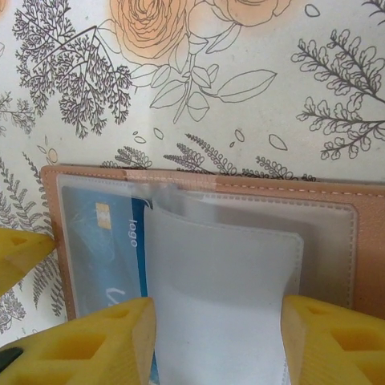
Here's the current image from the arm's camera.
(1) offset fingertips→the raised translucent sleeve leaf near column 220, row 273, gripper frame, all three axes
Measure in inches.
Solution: right: 0.0 in, up: 0.0 in and forward: 0.6 in
